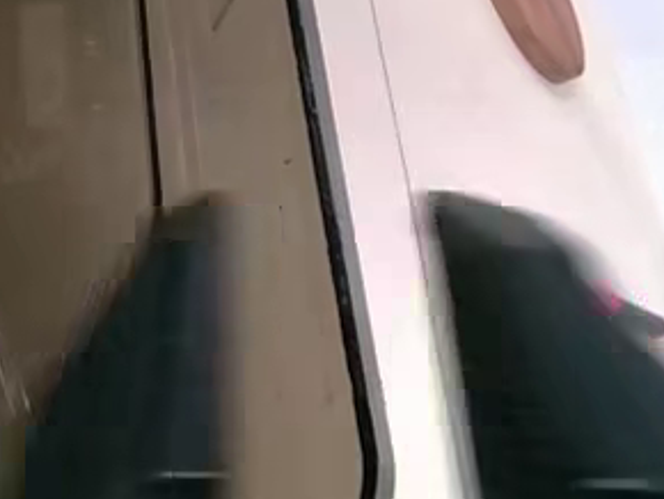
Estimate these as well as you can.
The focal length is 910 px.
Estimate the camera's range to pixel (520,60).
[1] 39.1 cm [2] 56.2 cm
2
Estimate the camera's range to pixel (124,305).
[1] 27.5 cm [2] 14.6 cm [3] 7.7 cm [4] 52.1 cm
3
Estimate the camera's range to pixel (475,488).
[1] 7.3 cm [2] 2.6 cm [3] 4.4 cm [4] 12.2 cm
1
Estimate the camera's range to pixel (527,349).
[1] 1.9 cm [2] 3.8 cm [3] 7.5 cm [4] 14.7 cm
3
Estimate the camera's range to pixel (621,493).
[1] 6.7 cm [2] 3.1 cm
1
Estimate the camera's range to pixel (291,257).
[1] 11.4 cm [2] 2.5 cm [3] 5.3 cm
1
